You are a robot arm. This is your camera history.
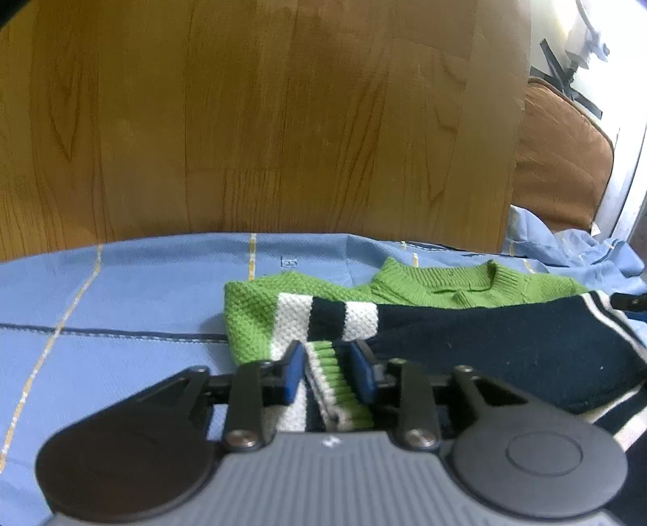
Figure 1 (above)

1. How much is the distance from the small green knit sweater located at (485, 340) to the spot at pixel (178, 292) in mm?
They're about 222mm apart.
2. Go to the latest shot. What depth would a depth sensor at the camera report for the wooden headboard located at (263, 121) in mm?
Depth: 231mm.
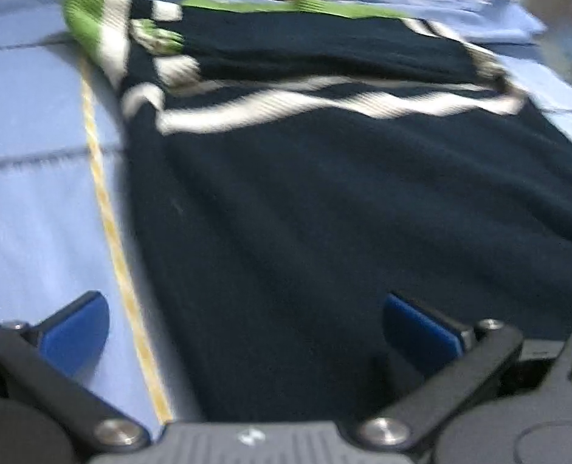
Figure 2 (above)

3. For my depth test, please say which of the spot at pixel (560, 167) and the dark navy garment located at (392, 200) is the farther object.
It would be the spot at pixel (560, 167).
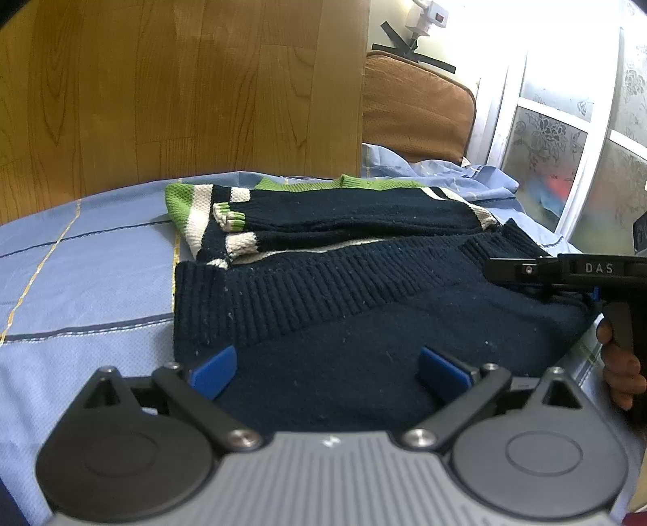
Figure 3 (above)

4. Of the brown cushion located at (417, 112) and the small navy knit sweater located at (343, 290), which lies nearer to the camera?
the small navy knit sweater
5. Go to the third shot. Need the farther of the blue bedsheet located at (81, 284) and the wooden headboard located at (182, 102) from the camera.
The farther one is the wooden headboard.
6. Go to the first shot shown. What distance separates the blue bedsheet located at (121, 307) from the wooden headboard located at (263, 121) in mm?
It's about 190mm.
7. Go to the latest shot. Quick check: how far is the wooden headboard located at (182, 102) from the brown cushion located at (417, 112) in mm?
Somewhere around 410mm.
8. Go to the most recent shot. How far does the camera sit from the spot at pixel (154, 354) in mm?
That's 147mm.
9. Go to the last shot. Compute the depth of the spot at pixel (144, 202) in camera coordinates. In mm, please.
I'd say 322mm.
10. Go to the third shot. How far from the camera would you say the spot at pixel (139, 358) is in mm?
It's 143mm away.
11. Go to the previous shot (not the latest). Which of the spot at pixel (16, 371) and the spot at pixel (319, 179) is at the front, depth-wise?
It looks like the spot at pixel (16, 371) is nearer.
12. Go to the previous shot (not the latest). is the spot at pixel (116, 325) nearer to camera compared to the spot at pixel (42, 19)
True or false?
True
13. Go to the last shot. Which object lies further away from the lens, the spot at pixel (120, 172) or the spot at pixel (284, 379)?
The spot at pixel (120, 172) sits farther back.
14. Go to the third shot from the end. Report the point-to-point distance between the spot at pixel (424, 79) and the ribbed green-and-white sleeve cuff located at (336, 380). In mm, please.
270mm or so.
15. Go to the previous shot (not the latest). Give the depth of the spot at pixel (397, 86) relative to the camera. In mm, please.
Approximately 330mm.
